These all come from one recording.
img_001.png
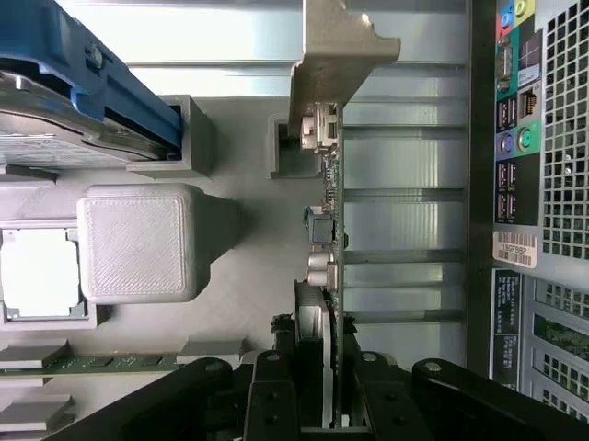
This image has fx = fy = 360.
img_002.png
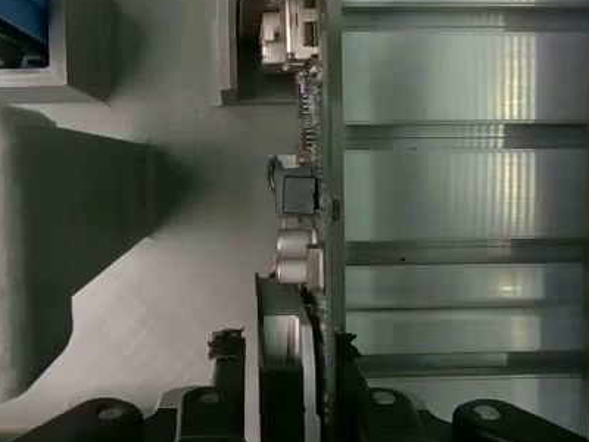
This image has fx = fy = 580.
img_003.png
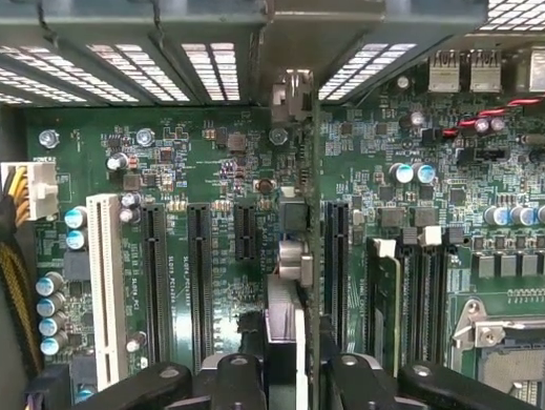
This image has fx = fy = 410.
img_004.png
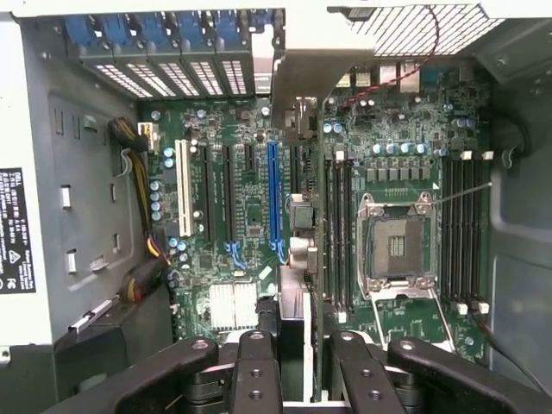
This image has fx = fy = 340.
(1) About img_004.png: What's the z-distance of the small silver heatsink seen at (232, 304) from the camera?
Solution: Its depth is about 32.3 centimeters.
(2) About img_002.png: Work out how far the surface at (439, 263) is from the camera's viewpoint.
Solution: Looks like 20.5 centimeters.
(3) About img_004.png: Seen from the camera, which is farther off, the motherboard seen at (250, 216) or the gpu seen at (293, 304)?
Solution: I'd go with the motherboard.
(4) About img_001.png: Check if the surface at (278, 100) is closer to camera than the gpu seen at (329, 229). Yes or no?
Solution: No
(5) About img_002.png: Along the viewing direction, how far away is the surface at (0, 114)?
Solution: Looks like 5.2 centimeters.
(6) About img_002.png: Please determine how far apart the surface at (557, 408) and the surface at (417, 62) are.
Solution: Somewhere around 13.0 centimeters.
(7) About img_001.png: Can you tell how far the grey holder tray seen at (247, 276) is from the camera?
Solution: Depth: 22.8 centimeters.
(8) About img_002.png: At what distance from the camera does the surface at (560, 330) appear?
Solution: I'd estimate 21.0 centimeters.
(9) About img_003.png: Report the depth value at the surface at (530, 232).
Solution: I'd estimate 19.6 centimeters.
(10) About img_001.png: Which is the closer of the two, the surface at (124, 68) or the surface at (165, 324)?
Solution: The surface at (124, 68) is nearer.
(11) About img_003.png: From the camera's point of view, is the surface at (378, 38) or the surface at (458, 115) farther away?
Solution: The surface at (458, 115) is more distant.
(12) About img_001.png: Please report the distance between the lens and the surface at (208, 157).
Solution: 21.6 centimeters or so.
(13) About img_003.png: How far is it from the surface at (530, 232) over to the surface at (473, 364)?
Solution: Roughly 6.9 centimeters in a straight line.
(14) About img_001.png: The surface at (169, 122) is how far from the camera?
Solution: Depth: 16.8 centimeters.
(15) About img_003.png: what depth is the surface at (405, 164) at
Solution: 18.9 centimeters from the camera.
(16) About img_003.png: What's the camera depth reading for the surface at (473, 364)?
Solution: Looks like 20.0 centimeters.
